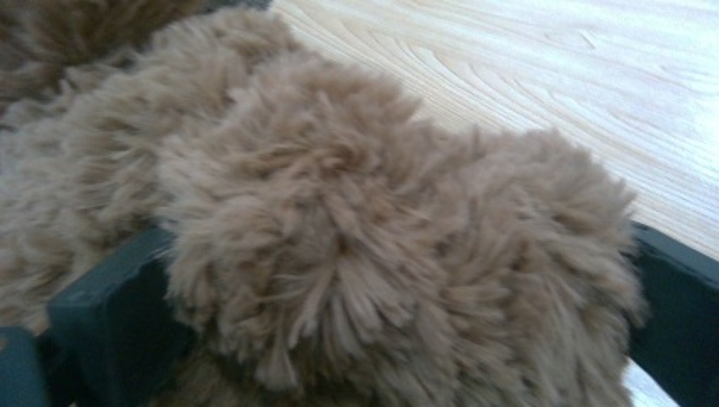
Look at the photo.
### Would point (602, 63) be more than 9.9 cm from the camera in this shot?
Yes.

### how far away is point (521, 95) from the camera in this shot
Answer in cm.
21.7

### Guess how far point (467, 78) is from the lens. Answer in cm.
23.5

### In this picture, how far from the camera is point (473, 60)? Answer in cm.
24.4

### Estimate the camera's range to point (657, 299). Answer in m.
0.068

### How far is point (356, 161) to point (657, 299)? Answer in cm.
6.2

